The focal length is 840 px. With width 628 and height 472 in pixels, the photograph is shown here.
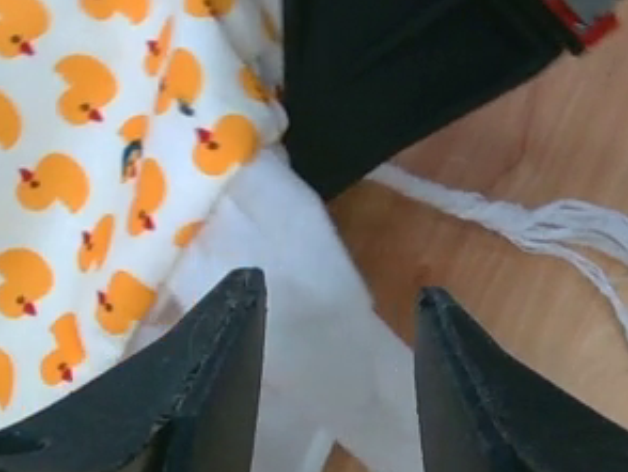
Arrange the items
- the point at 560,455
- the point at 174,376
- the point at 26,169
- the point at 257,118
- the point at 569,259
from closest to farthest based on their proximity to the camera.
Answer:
the point at 560,455
the point at 174,376
the point at 257,118
the point at 26,169
the point at 569,259

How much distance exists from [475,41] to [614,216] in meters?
0.138

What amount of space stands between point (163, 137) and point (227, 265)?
0.100 feet

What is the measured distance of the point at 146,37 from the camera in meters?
0.198

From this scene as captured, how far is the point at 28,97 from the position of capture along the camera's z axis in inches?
7.57

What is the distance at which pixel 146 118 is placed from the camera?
0.191m

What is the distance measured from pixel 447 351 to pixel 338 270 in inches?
2.81

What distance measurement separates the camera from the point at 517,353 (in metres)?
0.285

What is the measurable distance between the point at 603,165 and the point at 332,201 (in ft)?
0.344

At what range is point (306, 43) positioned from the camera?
0.190m

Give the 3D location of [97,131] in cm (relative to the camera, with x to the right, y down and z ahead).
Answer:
(-5.1, -2.5, 19.7)

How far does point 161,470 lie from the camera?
6.7cm

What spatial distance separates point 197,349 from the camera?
0.105m

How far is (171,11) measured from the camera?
0.631ft

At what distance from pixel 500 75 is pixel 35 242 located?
11.2cm

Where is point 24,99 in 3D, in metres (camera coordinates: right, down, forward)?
(-0.066, -0.031, 0.192)

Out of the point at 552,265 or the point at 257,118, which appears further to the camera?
the point at 552,265

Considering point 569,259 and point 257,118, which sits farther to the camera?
point 569,259

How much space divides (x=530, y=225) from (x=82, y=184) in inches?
6.72

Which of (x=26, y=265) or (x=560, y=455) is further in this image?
(x=26, y=265)

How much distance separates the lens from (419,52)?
18.6 centimetres

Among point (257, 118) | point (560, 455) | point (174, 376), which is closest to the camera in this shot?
point (560, 455)

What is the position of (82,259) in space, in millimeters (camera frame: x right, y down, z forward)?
(-53, 5, 193)
